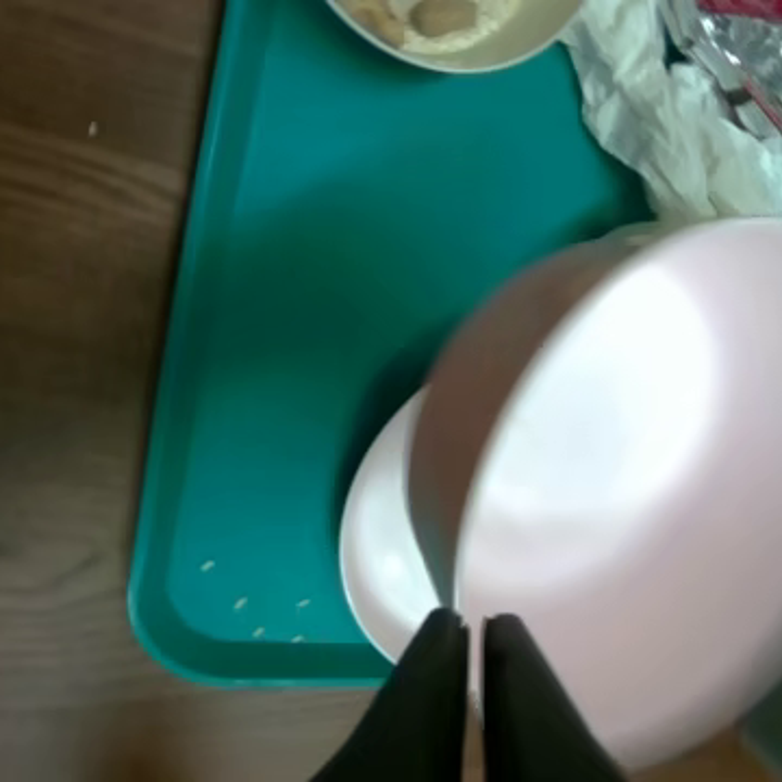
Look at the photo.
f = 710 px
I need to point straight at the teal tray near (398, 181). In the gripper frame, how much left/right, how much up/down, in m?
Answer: 0.032 m left, 0.022 m up.
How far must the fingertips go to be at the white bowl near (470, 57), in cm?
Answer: About 23.4 cm.
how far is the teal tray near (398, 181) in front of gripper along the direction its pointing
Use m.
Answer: About 0.230 m.
